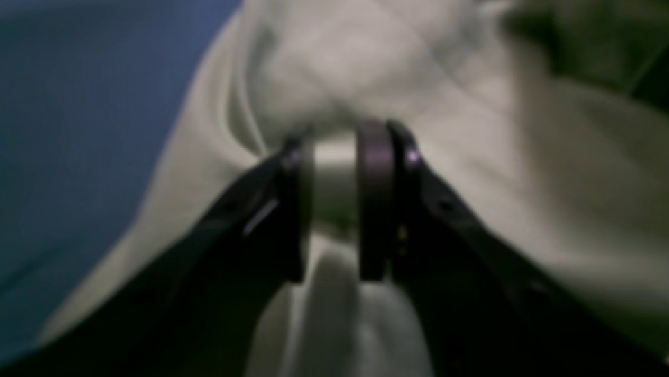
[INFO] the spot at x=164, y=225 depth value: 15 centimeters
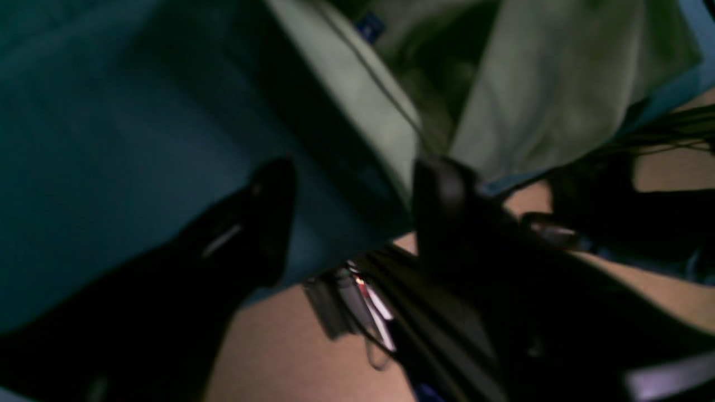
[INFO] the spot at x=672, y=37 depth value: 16 centimeters
